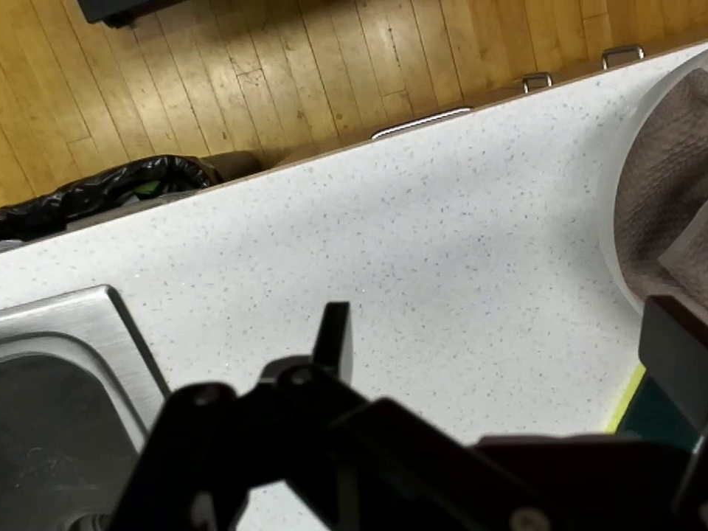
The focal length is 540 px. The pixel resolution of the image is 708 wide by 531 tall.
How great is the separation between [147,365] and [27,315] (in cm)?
9.2

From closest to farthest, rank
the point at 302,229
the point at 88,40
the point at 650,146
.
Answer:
the point at 650,146, the point at 302,229, the point at 88,40

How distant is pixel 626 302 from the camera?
41.3 centimetres

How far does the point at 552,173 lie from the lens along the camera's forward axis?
384 mm

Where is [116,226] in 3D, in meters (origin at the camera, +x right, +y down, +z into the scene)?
(-0.169, -0.028, 0.402)

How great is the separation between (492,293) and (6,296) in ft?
1.195

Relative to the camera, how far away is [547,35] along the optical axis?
1.098 metres

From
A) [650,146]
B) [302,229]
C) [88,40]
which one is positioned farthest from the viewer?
[88,40]

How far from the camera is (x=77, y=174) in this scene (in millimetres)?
1308

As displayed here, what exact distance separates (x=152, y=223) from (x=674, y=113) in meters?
0.353

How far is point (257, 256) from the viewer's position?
40.7 cm

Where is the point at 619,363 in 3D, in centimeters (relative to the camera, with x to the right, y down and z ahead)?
(21.8, 8.0, 42.8)

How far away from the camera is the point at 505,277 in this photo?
409mm

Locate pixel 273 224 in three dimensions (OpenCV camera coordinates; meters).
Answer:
(-0.058, -0.030, 0.399)

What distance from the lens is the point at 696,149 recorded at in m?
0.311

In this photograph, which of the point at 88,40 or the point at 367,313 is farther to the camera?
the point at 88,40

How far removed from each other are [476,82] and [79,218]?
31.50 inches

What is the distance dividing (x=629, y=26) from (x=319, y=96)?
0.663m

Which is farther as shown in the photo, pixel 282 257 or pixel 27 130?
pixel 27 130

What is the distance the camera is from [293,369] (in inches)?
4.70

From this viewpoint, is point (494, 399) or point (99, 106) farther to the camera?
point (99, 106)

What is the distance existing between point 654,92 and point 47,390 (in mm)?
493

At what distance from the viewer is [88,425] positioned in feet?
1.490
